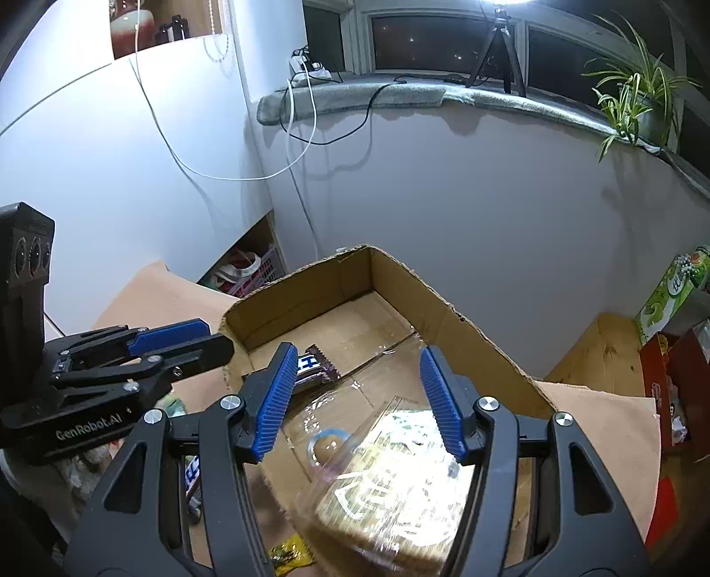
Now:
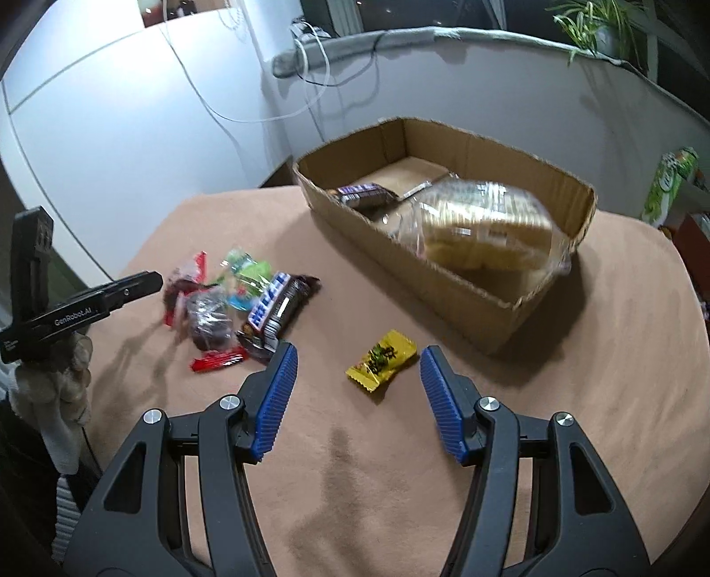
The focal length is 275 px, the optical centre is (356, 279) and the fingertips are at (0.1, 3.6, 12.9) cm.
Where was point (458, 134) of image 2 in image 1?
[432, 299]
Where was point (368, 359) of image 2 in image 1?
[272, 555]
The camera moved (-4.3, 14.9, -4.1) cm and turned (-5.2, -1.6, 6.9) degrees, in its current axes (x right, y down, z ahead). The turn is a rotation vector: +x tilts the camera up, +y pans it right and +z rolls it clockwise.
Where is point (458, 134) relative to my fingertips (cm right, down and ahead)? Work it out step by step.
Match in image 1: (432, 299)
Lens distortion: too large to triangulate
Estimated depth ≈ 25.8 cm
Right of the camera ≈ 11.2 cm
Down from the camera ≈ -16.1 cm
From the fingertips = (right, down, depth) − fingertips = (11.2, -16.1, 25.8) − (0.1, 3.6, 12.9) = (11.1, -19.7, 12.9) cm
Between the fingers? no
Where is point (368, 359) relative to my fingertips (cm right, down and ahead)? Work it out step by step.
Match in image 1: (272, 555)
Lens distortion: too large to triangulate
Estimated depth ≈ 17.5 cm
Right of the camera = (x − centre x) × depth / focal length = (368 − 356) × 17.5 / 275 = 0.8 cm
Down from the camera = (y − centre y) × depth / focal length = (359 − 279) × 17.5 / 275 = 5.1 cm
From the fingertips = (right, down, depth) − fingertips = (0.8, 5.1, 17.5) − (0.1, 3.6, 12.9) = (0.7, 1.5, 4.6) cm
Between the fingers? no
